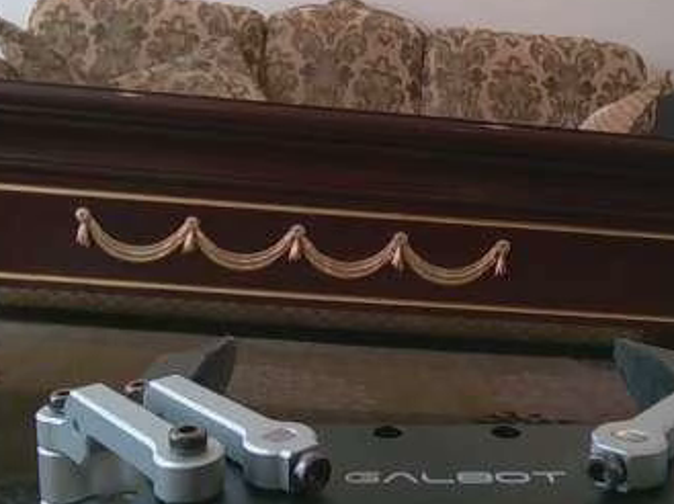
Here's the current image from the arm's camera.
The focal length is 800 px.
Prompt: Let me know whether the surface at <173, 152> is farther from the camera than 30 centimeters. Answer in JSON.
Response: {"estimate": true}

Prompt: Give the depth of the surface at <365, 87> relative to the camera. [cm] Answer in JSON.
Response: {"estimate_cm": 258}

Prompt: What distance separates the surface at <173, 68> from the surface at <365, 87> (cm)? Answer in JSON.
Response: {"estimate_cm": 61}

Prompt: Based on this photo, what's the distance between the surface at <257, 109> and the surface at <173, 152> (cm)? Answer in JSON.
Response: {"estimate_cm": 10}

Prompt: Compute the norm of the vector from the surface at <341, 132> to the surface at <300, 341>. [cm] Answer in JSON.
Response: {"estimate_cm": 128}

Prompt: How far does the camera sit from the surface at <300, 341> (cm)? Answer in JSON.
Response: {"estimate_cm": 205}

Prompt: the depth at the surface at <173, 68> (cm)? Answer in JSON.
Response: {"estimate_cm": 244}

